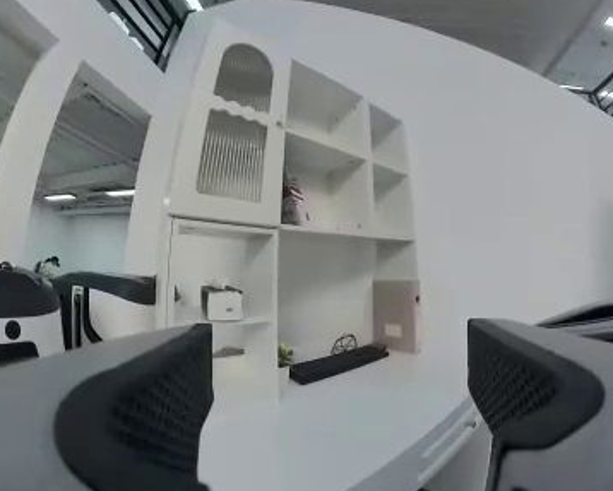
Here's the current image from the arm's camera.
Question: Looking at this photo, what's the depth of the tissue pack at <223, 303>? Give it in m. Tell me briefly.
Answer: Roughly 0.632 m.

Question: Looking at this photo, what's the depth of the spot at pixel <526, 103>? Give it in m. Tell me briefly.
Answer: Roughly 1.147 m.

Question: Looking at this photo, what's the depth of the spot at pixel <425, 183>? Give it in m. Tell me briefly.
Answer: Roughly 1.164 m.

